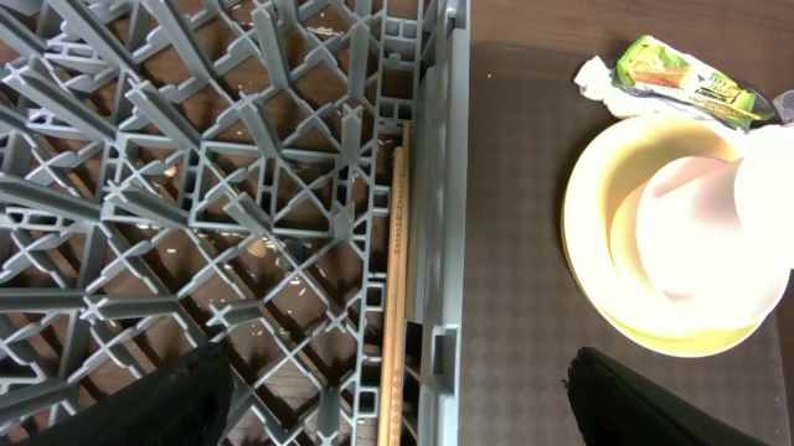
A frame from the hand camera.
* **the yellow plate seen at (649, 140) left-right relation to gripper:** right
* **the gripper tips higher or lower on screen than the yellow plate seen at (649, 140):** lower
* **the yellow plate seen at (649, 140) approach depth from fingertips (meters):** 0.250
